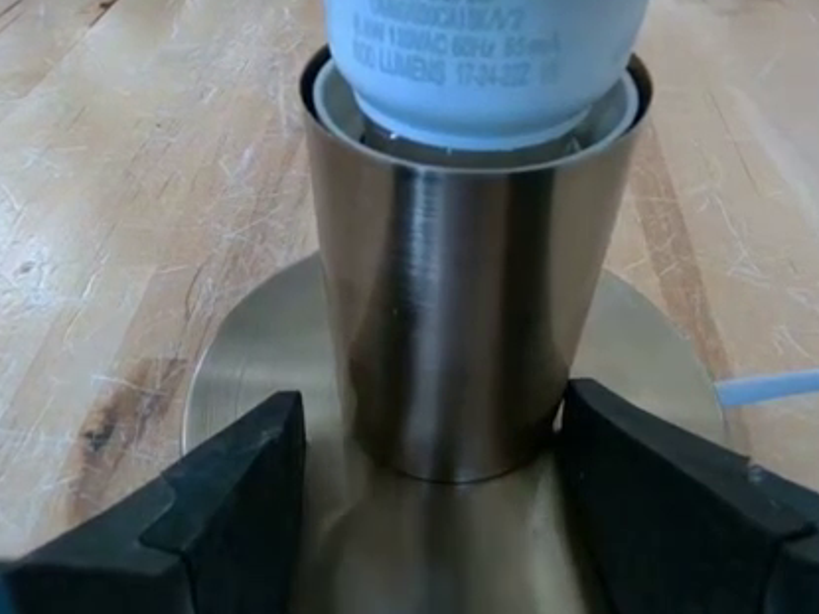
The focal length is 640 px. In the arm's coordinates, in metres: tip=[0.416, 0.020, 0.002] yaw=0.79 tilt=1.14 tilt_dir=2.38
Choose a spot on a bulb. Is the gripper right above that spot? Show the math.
Bulb: at (482, 48)
Spot straight below the gripper: (432, 427)
Gap right in the picture ≈ 0.002 m
Gap up in the picture ≈ -0.006 m (measured in the arm's xy plane; from this camera angle, the point appears above the landing spot)
Picture right, in the arm's axes = (cos(yaw), sin(yaw)) = (cos(0.79), sin(0.79)) = (0.704, 0.710)
Picture up, in the arm's axes = (-sin(yaw), cos(yaw)) = (-0.710, 0.704)
Move = gap right * picture right + gap up * picture up = 0.002 * (0.704, 0.710) + (-0.006) * (-0.710, 0.704) = (0.006, -0.003) m
Target = tip + move = (0.416, 0.020) + (0.006, -0.003) = (0.422, 0.017) m
Length of the move = sqrt(0.006^2 + (-0.003)^2) = 0.007 m
Lined up (within 0.02 m)? 0.007 < 0.02, so yes
